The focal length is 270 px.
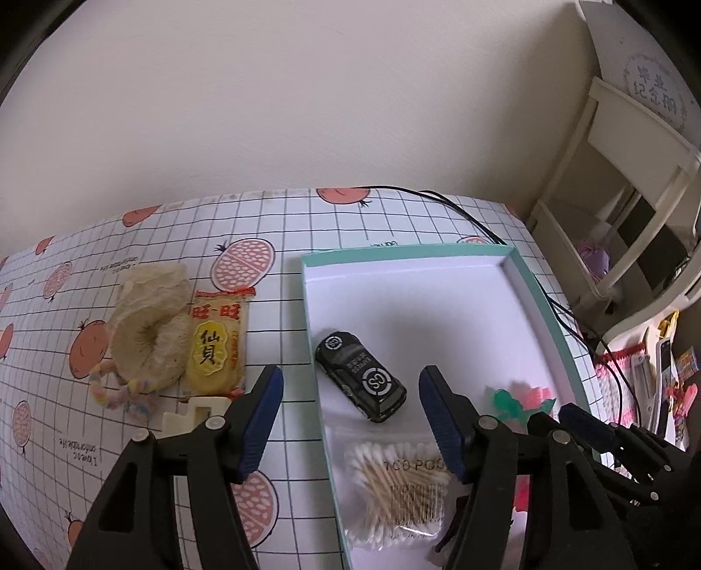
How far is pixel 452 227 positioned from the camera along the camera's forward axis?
1.001 ft

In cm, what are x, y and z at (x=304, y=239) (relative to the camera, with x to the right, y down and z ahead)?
(-4.6, -6.1, 27.0)

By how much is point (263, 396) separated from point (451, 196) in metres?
0.354

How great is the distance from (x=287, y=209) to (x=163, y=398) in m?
0.234

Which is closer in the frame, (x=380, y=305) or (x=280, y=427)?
(x=280, y=427)

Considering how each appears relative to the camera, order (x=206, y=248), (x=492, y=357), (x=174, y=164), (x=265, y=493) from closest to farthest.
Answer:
(x=265, y=493), (x=492, y=357), (x=206, y=248), (x=174, y=164)

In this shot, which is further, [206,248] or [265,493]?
[206,248]

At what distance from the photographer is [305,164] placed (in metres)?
0.331

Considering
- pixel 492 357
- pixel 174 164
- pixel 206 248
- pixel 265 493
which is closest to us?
pixel 265 493

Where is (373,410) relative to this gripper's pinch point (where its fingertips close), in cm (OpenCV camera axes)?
(1.5, 3.5, 3.1)

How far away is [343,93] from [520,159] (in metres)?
0.294

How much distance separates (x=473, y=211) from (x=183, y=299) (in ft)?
1.168

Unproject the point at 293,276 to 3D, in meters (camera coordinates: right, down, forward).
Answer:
(-0.051, -0.021, 0.242)

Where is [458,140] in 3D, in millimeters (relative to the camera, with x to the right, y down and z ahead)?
(154, -225, 311)

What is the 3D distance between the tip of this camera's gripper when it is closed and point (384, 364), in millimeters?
77

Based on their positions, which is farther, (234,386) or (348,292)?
(348,292)

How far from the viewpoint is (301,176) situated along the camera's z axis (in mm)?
345

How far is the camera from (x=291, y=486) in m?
0.147

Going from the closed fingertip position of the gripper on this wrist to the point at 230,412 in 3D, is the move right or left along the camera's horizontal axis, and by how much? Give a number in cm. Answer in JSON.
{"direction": "left", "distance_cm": 4.0}

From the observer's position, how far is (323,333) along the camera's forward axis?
0.211 meters

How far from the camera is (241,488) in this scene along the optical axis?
0.462ft

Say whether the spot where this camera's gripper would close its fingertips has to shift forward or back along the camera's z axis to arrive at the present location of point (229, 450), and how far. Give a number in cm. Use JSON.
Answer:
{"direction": "back", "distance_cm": 6.5}

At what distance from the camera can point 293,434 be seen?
0.168 m

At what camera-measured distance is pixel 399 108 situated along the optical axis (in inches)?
10.77

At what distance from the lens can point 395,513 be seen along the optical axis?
0.117 meters

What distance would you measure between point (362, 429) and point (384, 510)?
0.062 metres

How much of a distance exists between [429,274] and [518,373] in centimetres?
12.9
